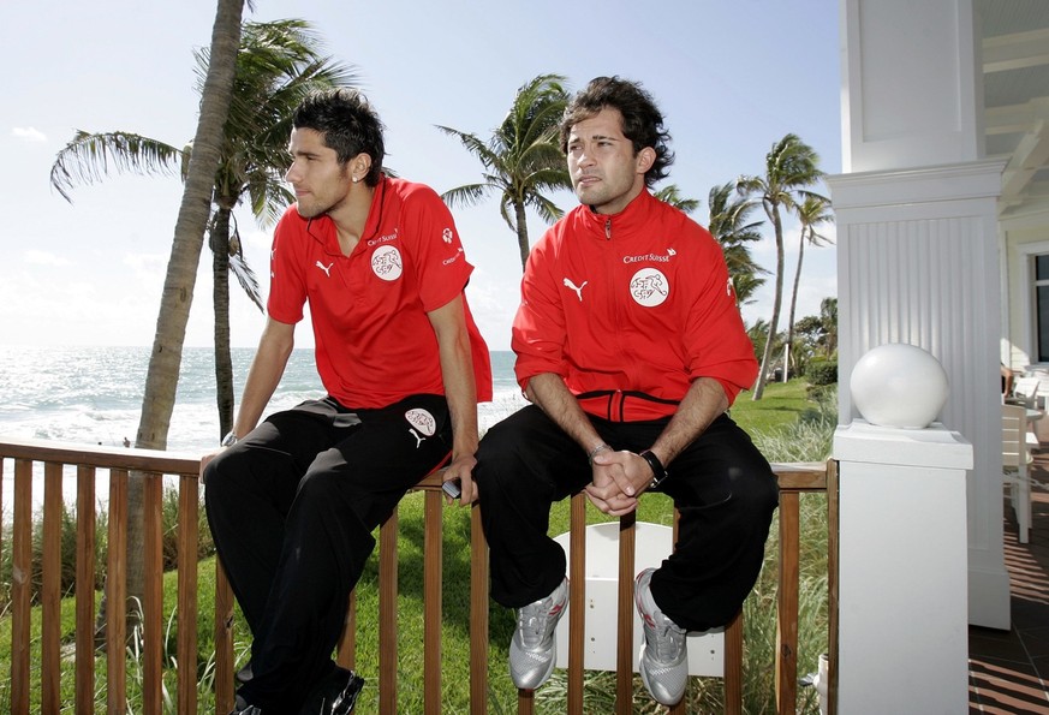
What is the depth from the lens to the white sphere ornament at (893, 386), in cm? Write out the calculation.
Edge pixels: (849, 386), (947, 386)
Physical size parallel to the image plane ≈ 24.4 cm
Size in the image = 947 − 849 = 98 px
Focal length ≈ 640 px
Distance from the camera = focal length × physical size / size in the image = 640 × 24.4 / 98 = 159.3 cm
